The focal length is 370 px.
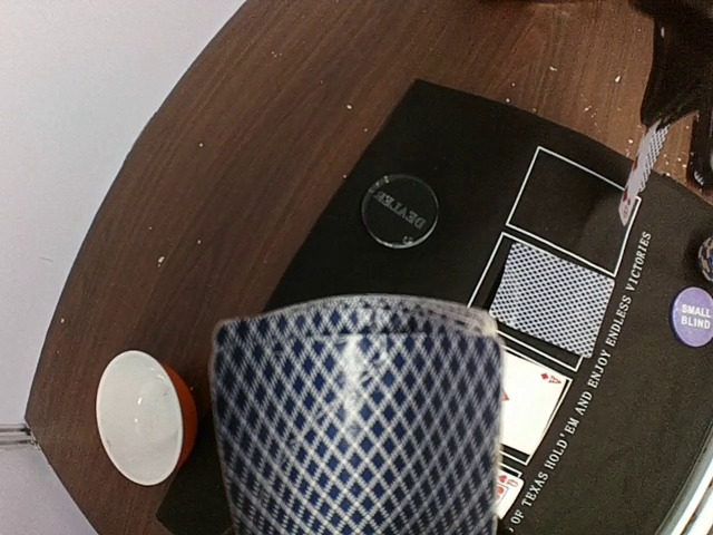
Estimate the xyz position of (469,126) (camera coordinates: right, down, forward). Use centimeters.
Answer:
(8.6, -12.7, 28.9)

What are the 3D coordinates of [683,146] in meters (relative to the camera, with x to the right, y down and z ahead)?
(0.294, -0.122, 0.247)

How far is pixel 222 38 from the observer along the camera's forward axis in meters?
0.432

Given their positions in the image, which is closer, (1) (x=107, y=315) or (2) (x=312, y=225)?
(2) (x=312, y=225)

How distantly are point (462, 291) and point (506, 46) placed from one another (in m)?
0.260

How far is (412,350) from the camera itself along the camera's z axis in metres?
0.051

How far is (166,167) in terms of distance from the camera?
1.282ft

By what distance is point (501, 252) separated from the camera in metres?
0.270

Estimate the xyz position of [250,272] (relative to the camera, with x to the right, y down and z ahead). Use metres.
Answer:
(-0.105, -0.005, 0.325)

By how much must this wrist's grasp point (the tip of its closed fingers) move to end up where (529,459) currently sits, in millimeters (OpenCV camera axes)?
(116, 79, 137)

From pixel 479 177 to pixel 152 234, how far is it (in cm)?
34.4

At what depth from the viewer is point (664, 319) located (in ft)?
0.736

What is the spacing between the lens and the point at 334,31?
1.229 ft

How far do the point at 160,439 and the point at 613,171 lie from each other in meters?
0.462

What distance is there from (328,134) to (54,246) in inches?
15.64

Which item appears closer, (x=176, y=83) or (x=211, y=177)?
(x=211, y=177)

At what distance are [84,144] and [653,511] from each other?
2.304ft

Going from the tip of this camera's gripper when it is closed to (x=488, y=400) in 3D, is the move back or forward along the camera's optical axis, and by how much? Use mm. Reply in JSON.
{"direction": "back", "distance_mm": 38}

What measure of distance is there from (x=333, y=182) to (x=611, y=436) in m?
0.308

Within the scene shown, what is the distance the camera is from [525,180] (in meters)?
0.273

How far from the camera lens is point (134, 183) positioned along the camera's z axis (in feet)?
1.321

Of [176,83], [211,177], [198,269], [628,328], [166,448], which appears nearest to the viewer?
[628,328]

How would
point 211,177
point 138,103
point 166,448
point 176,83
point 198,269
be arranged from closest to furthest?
point 166,448 → point 198,269 → point 211,177 → point 138,103 → point 176,83

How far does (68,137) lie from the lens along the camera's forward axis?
342mm

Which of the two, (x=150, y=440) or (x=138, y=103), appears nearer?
(x=150, y=440)

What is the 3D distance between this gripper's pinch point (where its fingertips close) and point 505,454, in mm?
189

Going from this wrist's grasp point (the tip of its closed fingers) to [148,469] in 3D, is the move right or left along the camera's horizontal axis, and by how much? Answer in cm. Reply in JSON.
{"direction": "left", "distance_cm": 19.1}
